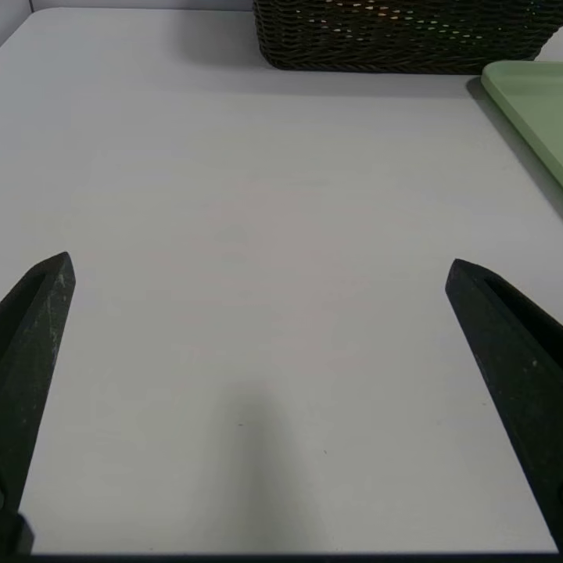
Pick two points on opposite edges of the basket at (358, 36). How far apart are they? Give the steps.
Physical size ≈ 23.9 cm
Opposite edges: (257, 36), (550, 36)
Apparent size = 550 − 257 = 293 px
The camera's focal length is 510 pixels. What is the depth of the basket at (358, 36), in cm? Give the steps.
Distance = focal length × physical size / apparent size = 510 × 23.9 / 293 = 41.6 cm
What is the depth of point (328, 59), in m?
0.426
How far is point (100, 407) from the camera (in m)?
0.199
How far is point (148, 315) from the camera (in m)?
0.234
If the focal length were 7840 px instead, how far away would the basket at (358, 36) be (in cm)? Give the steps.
Distance = focal length × physical size / apparent size = 7840 × 23.9 / 293 = 639.5 cm
